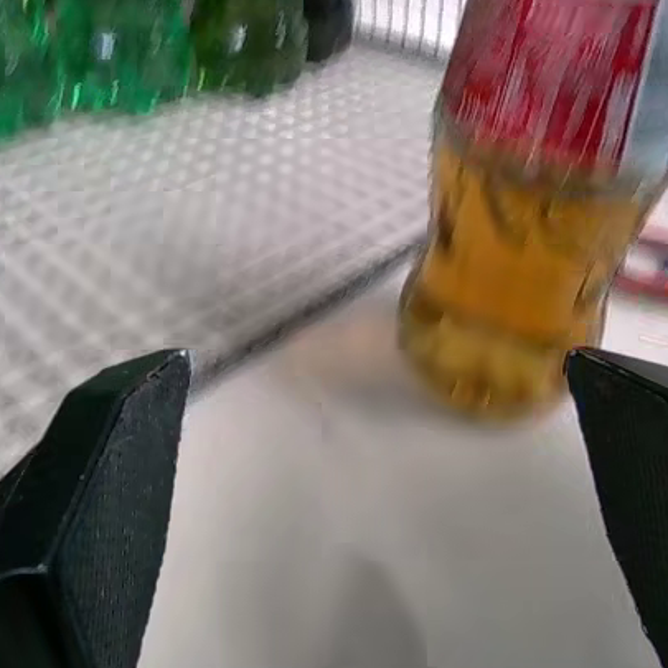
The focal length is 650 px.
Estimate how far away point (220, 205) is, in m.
0.243
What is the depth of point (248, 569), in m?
0.134
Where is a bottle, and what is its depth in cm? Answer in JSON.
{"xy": [591, 33], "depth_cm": 12.3}
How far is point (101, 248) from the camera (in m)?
0.216
